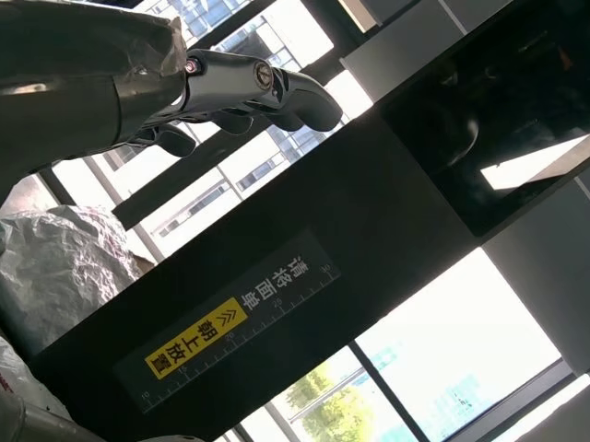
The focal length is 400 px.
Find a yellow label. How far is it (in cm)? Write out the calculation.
Pixel: (219, 321)
Opposite edges: (152, 369), (241, 307)
Size in pixels = sqrt((241 - 152)^2 + (369 - 307)^2) = 108 px
Physical size ≈ 8.0 cm
Depth = focal length * physical size / size in pixels = 400 * 8.0 / 108 = 29.6 cm
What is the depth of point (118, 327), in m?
0.294
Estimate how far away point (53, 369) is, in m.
0.295
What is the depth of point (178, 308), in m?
0.291
